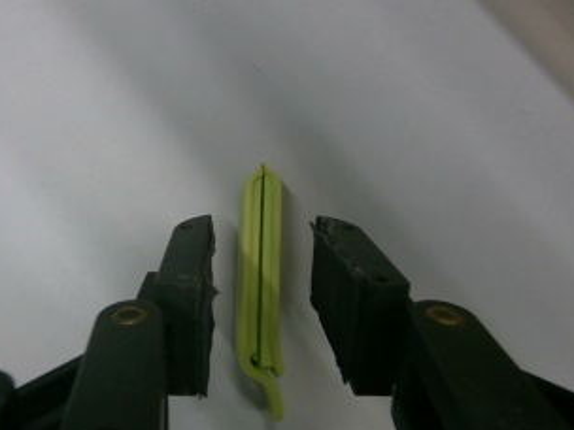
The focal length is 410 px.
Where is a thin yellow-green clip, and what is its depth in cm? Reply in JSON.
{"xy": [259, 359], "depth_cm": 10.6}
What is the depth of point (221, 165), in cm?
12.6
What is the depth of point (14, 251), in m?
0.12
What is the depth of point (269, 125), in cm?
12.9
